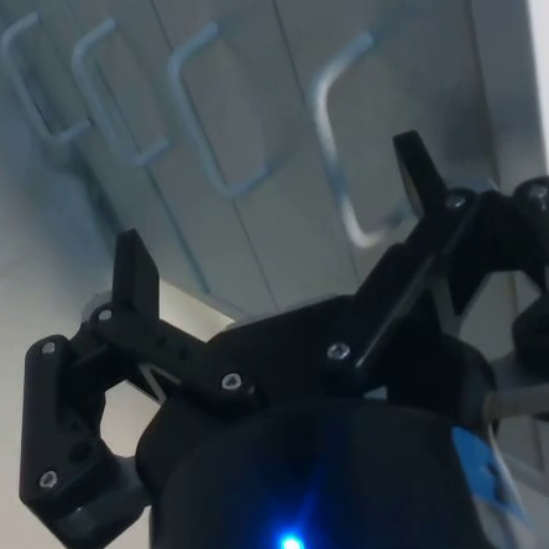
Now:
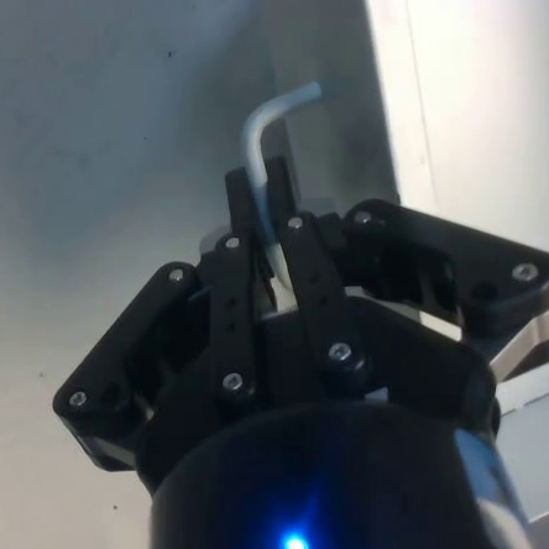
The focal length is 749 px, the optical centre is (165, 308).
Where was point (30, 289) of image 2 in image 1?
out of view
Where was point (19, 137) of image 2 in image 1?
out of view
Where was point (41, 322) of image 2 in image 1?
out of view
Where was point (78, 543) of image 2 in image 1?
out of view
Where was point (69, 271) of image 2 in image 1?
out of view
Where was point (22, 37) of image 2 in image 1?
out of view
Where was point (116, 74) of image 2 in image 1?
out of view
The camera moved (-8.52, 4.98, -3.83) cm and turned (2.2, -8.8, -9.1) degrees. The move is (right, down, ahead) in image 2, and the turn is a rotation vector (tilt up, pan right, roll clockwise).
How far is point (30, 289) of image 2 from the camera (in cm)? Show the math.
Match in image 1: out of view, so can't triangulate
Depth by eye: about 51.1 cm
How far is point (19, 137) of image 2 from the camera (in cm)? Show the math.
Match in image 1: out of view, so can't triangulate
Depth by eye: about 47.1 cm
